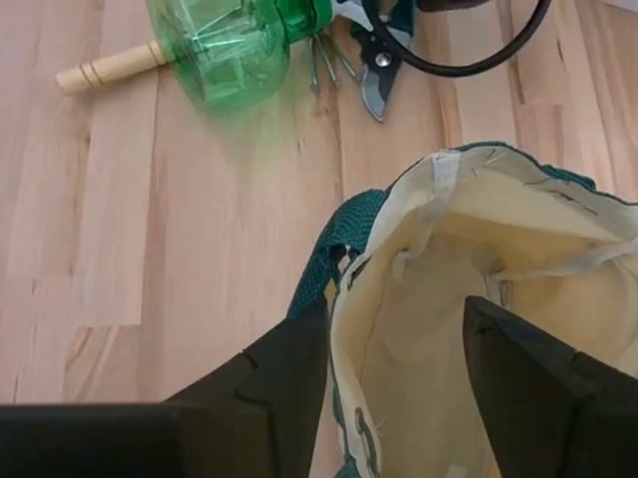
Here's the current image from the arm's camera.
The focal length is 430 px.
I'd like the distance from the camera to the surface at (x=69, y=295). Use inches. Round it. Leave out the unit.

12

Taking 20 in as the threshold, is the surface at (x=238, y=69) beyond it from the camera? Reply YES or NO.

NO

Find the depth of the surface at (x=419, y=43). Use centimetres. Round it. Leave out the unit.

34

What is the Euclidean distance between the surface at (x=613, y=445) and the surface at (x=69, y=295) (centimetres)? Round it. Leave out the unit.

33

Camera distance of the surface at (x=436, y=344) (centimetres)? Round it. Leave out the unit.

27

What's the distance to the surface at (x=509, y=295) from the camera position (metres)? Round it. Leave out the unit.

0.26

